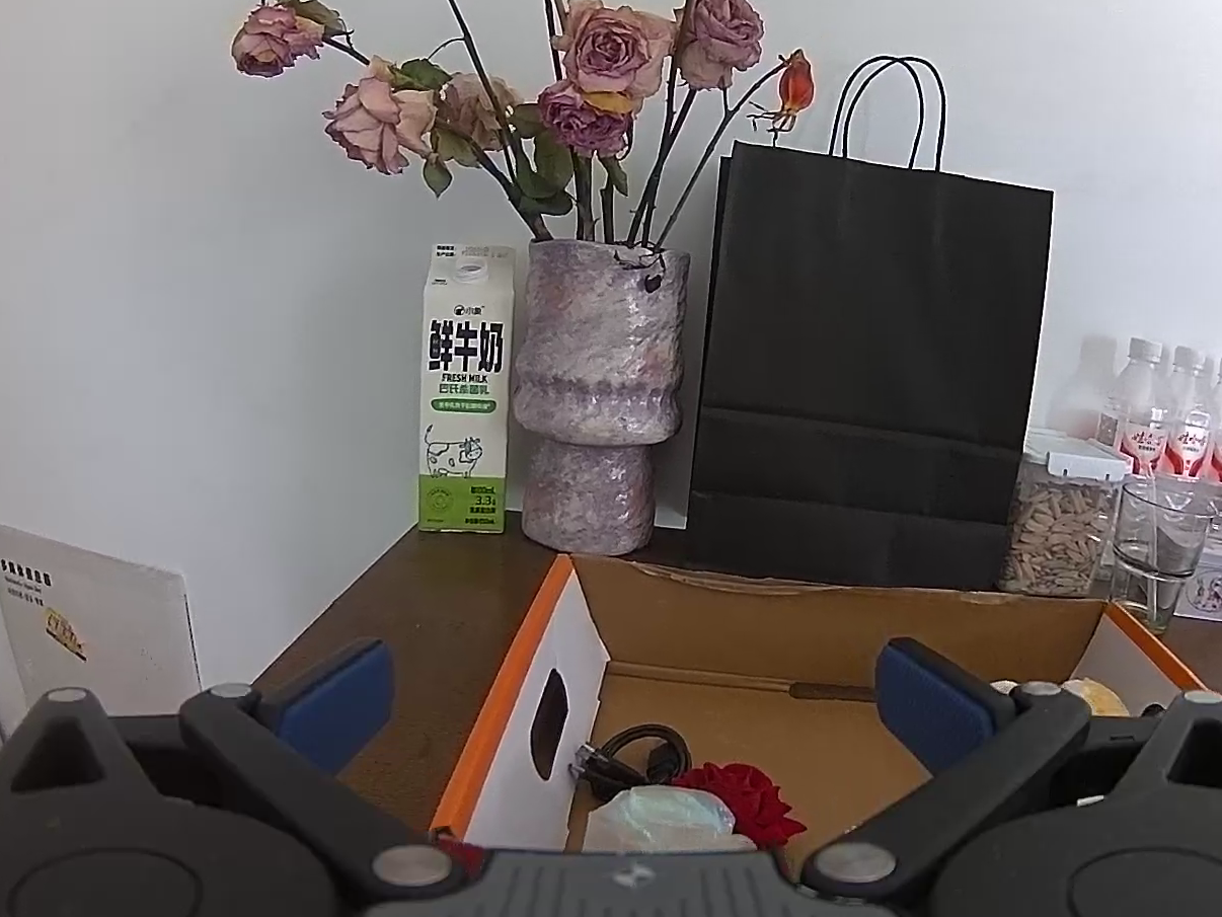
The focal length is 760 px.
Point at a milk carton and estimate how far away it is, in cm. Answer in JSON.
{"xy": [470, 281], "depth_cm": 57.2}
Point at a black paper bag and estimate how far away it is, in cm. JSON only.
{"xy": [875, 299], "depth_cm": 53.3}
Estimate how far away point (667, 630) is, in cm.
41.3
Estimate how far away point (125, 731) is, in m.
0.081
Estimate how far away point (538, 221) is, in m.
0.540
